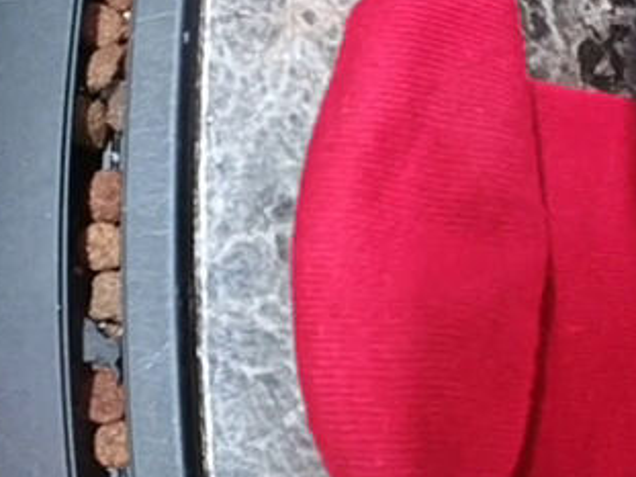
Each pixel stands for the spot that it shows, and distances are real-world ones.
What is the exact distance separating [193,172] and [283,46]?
0.90 inches

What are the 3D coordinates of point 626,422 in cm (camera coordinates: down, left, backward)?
(2.5, -4.2, -8.7)

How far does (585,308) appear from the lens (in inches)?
3.50

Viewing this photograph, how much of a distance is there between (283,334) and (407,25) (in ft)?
0.15

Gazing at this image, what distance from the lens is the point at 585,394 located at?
8.7cm

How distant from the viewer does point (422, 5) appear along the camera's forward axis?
0.08 metres

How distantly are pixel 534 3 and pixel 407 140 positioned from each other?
0.04m

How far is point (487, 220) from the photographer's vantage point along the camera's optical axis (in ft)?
0.26

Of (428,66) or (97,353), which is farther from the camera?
(97,353)

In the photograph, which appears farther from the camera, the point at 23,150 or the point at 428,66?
the point at 23,150

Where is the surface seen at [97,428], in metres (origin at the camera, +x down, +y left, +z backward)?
(0.028, 0.034, -0.102)

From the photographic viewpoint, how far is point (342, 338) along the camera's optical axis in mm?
74

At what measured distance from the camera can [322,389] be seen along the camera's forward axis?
74 mm

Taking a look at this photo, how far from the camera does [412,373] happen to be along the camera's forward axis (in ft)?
0.24

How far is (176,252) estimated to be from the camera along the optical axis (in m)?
0.10

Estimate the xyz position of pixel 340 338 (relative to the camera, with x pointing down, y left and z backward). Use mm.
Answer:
(11, -2, -74)

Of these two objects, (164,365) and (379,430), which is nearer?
(379,430)

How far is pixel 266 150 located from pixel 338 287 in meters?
0.03

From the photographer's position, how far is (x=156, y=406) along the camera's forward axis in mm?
96
